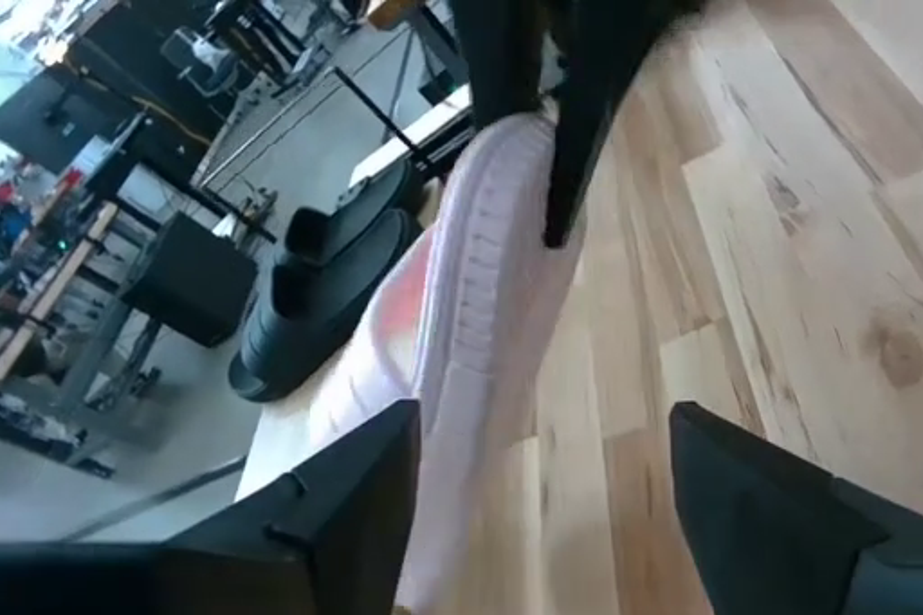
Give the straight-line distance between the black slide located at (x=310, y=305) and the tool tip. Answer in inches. The fingertips are 17.6 inches from the black slide located at (x=310, y=305).
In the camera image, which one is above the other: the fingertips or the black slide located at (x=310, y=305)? The black slide located at (x=310, y=305) appears above the fingertips in the camera image.
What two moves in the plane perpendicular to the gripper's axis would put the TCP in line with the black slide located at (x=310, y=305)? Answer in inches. The alignment correction needed for the black slide located at (x=310, y=305) in the tool frame is 7.1 inches left and 4.0 inches down.
